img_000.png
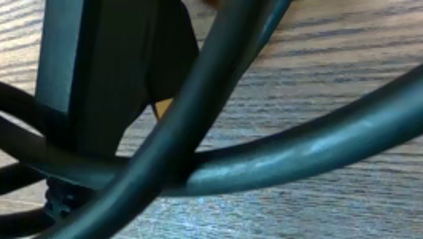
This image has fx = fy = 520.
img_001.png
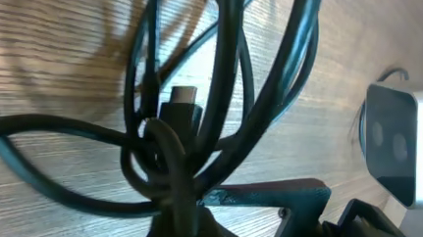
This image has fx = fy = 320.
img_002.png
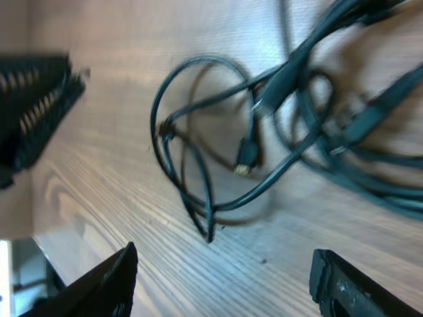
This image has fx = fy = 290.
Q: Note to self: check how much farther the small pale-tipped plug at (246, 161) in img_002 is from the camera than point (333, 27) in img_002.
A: 7 cm
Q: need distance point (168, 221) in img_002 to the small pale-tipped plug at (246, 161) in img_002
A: 13 cm
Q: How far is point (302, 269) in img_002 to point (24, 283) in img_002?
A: 226 cm
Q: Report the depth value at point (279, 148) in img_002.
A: 20 cm
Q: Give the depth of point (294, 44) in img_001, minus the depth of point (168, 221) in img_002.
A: -24 cm
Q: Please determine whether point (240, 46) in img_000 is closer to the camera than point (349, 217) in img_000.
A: Yep
